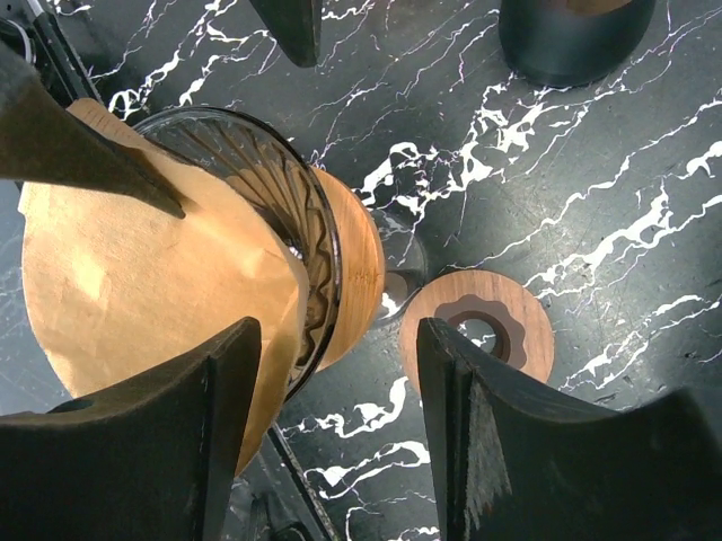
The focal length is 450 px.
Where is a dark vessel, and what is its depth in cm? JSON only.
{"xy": [560, 42], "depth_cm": 25.1}
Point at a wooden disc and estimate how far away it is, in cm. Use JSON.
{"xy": [463, 295], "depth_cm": 29.2}
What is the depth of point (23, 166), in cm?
8.5
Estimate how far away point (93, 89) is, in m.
0.414
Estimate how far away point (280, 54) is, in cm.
35.4
